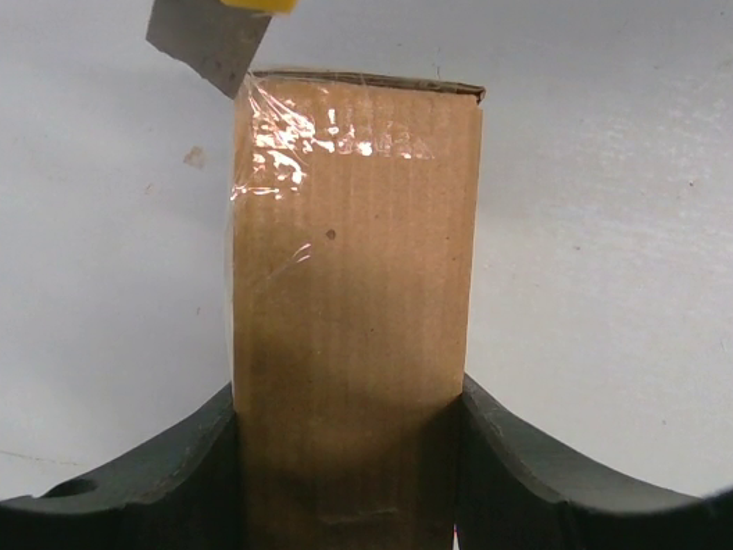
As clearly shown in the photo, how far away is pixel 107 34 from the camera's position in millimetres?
222

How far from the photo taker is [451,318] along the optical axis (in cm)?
11.4

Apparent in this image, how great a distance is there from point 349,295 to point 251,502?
48mm

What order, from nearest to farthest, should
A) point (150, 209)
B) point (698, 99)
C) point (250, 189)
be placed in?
point (250, 189) → point (698, 99) → point (150, 209)

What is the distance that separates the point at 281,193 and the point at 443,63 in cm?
11.5

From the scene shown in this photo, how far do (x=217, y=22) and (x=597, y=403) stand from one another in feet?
0.562

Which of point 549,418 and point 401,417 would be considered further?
point 549,418

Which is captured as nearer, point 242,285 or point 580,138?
point 242,285

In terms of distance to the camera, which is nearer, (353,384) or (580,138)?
(353,384)

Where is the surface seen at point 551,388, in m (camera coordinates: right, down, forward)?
(0.067, 0.041, 0.194)

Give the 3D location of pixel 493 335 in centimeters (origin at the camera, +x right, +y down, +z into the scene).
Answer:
(4.6, 2.2, 19.8)

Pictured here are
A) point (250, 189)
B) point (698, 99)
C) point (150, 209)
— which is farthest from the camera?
point (150, 209)

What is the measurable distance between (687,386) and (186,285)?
19.1 centimetres

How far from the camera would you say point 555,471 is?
7.5 centimetres

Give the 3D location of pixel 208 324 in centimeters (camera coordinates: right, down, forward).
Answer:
(-6.4, 2.0, 22.0)

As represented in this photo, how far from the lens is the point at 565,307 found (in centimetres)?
19.2

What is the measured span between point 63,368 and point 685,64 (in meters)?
0.269

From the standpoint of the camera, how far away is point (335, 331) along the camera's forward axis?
111 mm

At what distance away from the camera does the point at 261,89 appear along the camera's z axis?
10.7cm

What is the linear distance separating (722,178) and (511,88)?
0.076 meters

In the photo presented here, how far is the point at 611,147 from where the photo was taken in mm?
186

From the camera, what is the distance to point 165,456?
0.084 meters

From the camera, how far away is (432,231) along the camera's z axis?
0.111 m
